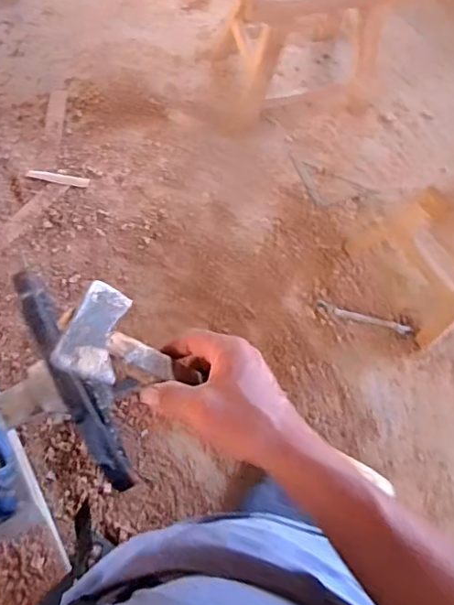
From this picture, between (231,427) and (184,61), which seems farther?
(184,61)

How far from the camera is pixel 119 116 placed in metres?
1.69

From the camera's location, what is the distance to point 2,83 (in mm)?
1662

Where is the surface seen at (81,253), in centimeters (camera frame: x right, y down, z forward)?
(-43.8, -15.2, 154.0)

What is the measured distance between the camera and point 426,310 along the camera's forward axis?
1.59 meters

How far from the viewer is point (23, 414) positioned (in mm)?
676

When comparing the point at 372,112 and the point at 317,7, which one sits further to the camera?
the point at 372,112

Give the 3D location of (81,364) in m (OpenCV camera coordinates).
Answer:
(-0.114, 0.046, 0.412)

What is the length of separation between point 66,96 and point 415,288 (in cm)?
124.0

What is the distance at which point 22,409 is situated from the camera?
67.5 cm

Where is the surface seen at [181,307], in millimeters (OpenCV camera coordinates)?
(-138, 3, 1543)

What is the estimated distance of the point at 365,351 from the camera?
1.57 meters

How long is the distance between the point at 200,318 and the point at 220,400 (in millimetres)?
1105

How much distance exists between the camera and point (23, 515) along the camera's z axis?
1209 mm

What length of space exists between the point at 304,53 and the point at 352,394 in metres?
1.23

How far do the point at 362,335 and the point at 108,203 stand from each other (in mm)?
816

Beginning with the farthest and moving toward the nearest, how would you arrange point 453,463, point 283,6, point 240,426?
point 453,463 → point 283,6 → point 240,426

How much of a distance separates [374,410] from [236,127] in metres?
0.90

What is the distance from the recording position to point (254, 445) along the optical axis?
41.8 cm

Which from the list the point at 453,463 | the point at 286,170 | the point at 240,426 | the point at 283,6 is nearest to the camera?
the point at 240,426

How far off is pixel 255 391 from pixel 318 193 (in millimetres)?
1325

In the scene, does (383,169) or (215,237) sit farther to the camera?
(383,169)

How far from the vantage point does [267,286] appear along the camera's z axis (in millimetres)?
1575
